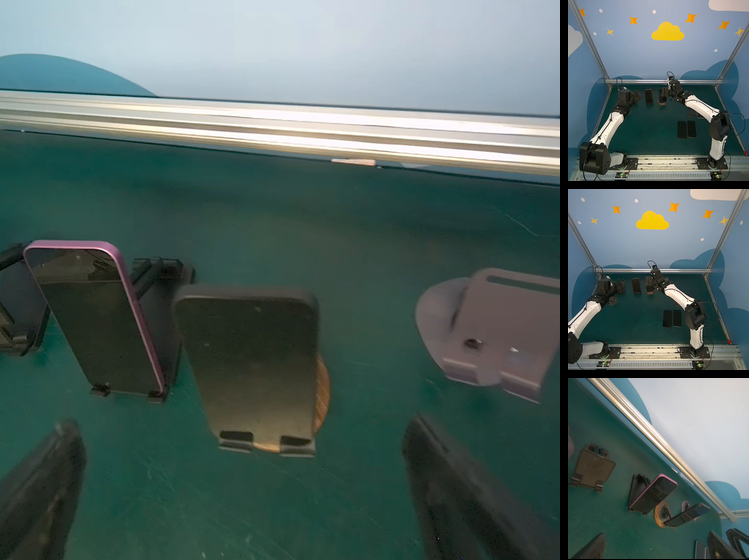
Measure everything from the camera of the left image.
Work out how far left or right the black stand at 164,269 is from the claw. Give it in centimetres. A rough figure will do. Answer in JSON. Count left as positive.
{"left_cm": 7}
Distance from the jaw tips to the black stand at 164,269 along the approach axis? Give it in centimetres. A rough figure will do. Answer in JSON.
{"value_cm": 25}
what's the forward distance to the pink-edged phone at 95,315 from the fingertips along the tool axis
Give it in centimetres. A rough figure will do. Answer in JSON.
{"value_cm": 15}
